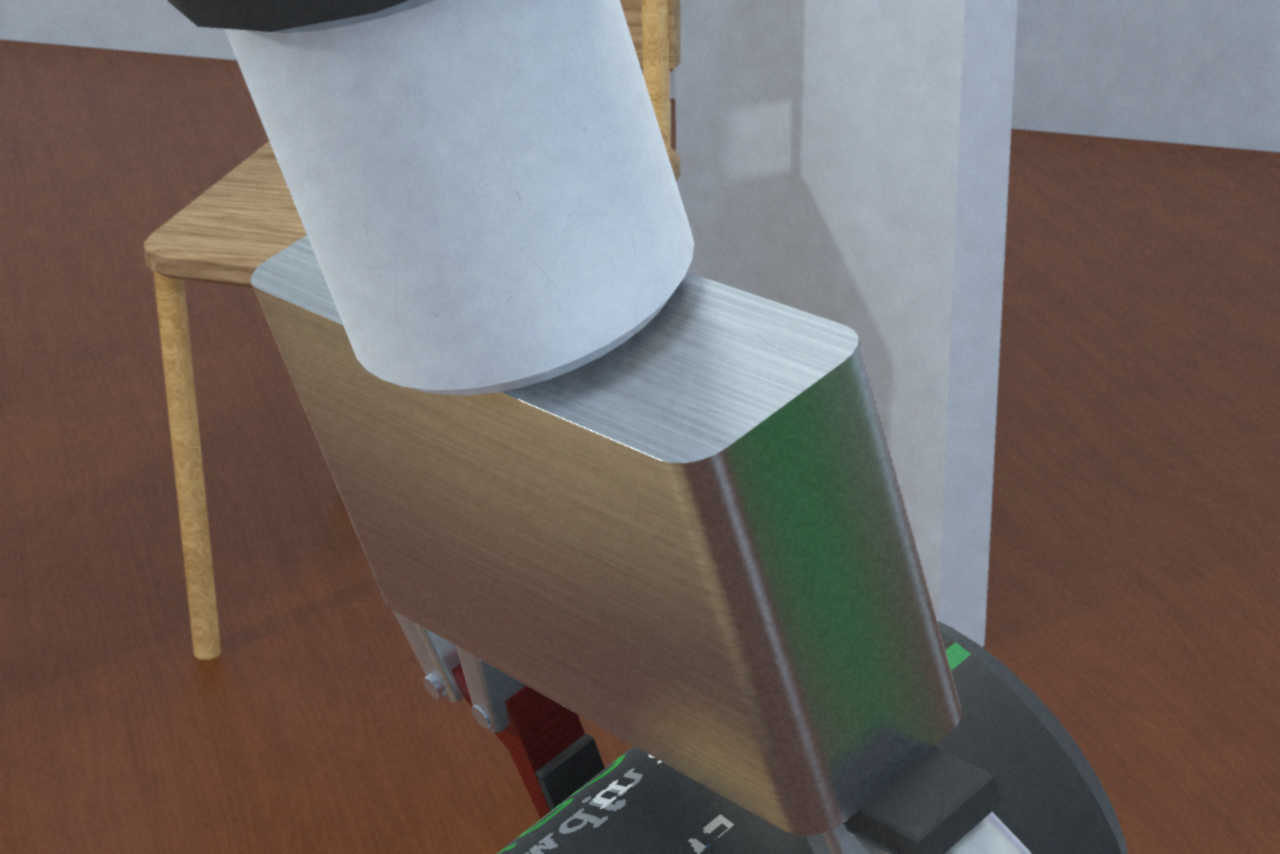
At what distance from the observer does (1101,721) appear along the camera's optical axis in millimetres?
2552

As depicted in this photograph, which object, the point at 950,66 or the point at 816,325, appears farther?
the point at 950,66

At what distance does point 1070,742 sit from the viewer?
0.43m

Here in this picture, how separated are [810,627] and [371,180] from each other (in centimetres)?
8.2

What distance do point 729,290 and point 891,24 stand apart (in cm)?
221.8

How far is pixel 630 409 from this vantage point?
1.105ft

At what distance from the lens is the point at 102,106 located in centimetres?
425.7

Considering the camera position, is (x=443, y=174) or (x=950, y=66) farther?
(x=950, y=66)

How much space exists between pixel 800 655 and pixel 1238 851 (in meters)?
2.11

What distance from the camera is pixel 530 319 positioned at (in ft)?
1.12

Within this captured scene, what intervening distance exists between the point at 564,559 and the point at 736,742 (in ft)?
0.12

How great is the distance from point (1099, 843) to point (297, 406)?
2.85 m

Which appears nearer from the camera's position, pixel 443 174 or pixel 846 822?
pixel 443 174

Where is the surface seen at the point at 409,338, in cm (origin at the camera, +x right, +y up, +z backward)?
(-3.1, 1.2, -34.5)

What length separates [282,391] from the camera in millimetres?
3262

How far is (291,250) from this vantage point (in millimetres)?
405

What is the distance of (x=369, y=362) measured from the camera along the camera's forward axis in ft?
1.17

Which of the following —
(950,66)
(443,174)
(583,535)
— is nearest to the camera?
(443,174)

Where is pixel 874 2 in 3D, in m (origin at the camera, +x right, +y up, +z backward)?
(0.233, 0.421, -2.563)

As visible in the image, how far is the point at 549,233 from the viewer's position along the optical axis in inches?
13.24

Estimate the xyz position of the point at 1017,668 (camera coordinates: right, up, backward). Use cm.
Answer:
(38.6, -24.7, -264.3)

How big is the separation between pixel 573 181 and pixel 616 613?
2.50 inches

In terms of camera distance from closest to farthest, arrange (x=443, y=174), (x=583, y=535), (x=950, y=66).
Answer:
(x=443, y=174), (x=583, y=535), (x=950, y=66)
